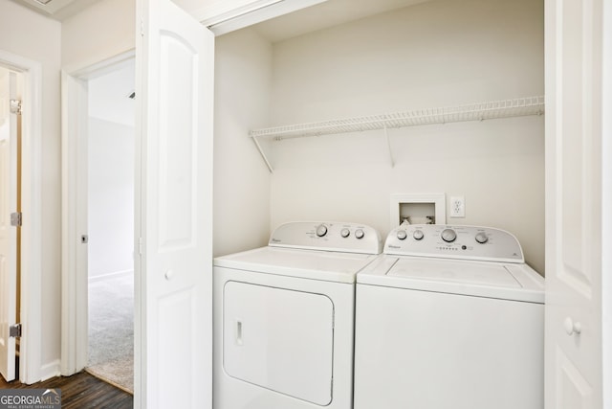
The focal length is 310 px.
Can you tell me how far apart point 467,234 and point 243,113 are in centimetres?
154

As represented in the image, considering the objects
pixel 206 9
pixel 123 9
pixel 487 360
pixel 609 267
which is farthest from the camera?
pixel 123 9

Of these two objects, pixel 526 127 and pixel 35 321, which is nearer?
pixel 526 127

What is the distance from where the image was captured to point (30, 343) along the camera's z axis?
1.99 meters

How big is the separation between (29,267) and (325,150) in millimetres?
2088

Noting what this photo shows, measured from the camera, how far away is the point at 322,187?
2.19m

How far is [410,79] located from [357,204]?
0.85 m

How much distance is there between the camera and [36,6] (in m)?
1.97

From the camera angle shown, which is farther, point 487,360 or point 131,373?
point 131,373

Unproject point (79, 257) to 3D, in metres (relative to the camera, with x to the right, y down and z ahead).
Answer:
(-1.57, 0.37, 2.13)

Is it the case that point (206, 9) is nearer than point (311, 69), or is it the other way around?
point (206, 9)

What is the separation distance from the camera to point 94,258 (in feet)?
15.0

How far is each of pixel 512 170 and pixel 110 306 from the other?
403 centimetres

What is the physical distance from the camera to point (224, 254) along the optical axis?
1.84m

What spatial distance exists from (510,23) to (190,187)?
1887mm

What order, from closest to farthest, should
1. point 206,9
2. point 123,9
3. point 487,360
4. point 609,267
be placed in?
1. point 609,267
2. point 487,360
3. point 206,9
4. point 123,9

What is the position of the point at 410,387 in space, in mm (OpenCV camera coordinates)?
(387, 675, 1135)

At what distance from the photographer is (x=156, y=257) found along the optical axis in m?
1.23

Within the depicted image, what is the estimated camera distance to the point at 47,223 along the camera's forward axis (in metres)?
2.06

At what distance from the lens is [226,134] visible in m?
1.88

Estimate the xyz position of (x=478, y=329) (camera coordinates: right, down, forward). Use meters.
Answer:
(0.59, 0.43, 1.05)

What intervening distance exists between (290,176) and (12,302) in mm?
2028

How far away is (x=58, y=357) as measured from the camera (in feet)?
6.97
